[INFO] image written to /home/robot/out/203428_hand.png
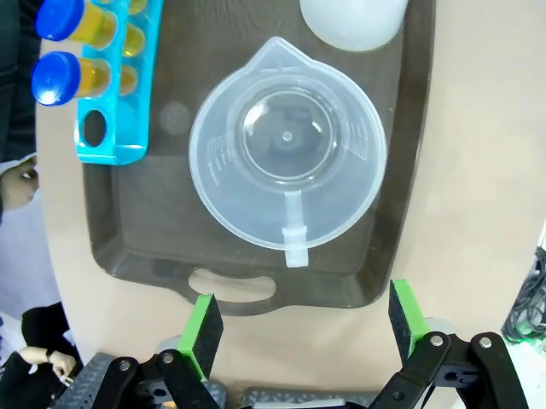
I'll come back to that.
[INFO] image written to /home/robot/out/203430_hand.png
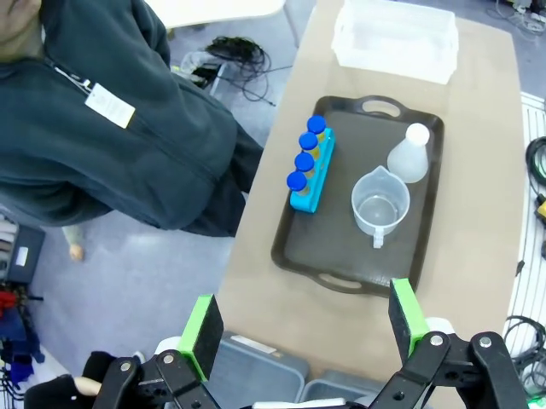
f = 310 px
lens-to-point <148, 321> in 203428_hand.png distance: 33.3 centimeters
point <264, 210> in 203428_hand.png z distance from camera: 19.2 centimeters
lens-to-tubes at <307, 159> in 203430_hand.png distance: 53.8 centimeters
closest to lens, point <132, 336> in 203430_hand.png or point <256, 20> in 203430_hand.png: Point <132, 336> in 203430_hand.png
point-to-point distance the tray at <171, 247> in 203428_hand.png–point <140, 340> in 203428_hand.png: 15.6 centimeters
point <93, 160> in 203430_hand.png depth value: 44.6 centimeters
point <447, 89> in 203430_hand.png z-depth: 61.4 centimeters
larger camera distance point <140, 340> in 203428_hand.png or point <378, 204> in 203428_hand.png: Point <140, 340> in 203428_hand.png
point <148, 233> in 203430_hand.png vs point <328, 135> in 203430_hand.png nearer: Point <328, 135> in 203430_hand.png
